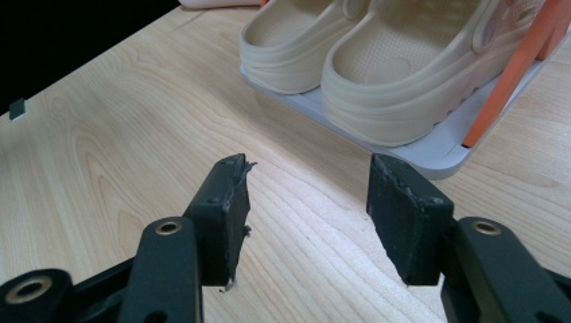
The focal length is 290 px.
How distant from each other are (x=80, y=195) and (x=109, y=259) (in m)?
0.090

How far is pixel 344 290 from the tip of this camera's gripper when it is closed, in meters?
0.098

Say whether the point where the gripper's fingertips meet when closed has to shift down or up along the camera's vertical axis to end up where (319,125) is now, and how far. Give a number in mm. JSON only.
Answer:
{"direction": "up", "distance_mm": 38}

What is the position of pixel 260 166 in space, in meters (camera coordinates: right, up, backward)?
(-0.020, -0.004, -0.248)

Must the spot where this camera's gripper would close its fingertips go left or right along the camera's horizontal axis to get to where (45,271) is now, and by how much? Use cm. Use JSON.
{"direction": "left", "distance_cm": 5.6}

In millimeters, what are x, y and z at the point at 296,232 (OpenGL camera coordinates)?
(8, -49, -204)

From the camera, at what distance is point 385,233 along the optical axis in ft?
0.291

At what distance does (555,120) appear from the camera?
208 mm

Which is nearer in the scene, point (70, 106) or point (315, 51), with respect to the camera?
point (315, 51)

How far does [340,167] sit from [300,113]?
0.073m

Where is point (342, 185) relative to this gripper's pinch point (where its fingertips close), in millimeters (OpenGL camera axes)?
(34, -11, -105)

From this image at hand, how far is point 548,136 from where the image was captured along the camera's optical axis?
20.2 cm

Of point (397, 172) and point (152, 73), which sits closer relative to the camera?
point (397, 172)

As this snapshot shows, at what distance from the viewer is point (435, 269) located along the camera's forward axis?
0.075 m

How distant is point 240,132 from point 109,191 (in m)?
0.134

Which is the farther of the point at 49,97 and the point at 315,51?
the point at 49,97

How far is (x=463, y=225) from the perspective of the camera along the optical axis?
6.8 cm

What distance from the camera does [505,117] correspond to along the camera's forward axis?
0.717 feet

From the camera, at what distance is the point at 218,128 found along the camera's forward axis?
288 mm

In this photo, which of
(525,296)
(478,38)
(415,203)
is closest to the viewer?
(525,296)

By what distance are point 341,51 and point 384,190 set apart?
0.155 metres

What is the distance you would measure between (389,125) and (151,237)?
166 mm

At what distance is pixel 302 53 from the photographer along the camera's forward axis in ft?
0.802

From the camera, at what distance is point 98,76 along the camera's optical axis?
418 millimetres

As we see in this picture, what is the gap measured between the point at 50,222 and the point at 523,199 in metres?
0.376

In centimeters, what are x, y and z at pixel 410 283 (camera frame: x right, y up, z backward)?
(3.3, -3.2, -7.7)

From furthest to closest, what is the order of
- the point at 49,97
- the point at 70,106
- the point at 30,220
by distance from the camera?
the point at 49,97
the point at 70,106
the point at 30,220
